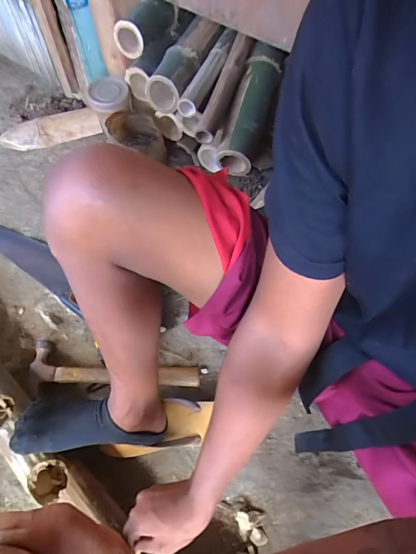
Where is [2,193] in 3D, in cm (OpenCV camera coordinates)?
(-55.1, -22.4, 92.7)

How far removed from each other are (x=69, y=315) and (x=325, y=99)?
2.266 ft

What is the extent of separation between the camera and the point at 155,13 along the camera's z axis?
0.865 meters

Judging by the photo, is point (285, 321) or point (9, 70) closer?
point (285, 321)

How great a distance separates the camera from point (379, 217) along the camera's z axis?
20.7 centimetres

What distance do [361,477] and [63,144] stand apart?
1072 mm

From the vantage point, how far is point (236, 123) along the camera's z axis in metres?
0.825

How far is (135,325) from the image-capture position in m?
0.439

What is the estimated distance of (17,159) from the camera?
3.204 feet

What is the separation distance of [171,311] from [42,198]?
0.489 meters

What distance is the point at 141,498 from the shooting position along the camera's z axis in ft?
1.441

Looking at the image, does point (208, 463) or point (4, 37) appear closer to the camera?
point (208, 463)

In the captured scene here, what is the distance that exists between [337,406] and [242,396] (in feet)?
0.478

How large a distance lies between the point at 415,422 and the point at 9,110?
1.318 meters

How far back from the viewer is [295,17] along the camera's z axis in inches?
18.45

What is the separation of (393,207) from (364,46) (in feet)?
0.272

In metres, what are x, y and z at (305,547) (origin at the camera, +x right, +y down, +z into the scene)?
(0.068, 0.189, 0.240)

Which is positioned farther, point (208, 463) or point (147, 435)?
point (147, 435)

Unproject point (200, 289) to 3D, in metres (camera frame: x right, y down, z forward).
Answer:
(-0.009, 0.015, 0.408)

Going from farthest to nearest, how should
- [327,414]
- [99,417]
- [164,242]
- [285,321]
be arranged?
[99,417] → [327,414] → [164,242] → [285,321]

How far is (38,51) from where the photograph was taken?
109.3 centimetres

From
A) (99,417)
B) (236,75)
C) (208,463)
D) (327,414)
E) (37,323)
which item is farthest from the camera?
(236,75)

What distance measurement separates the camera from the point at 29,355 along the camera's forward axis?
70.3 cm
